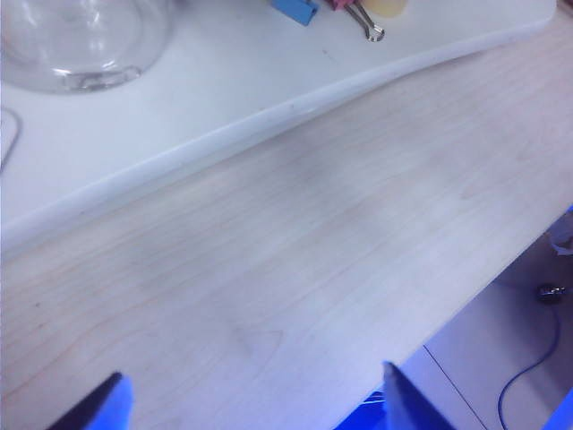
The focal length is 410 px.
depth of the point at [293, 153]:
0.29 meters
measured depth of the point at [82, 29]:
0.21 meters
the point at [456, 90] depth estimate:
0.36 meters
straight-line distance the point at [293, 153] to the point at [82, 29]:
0.14 meters
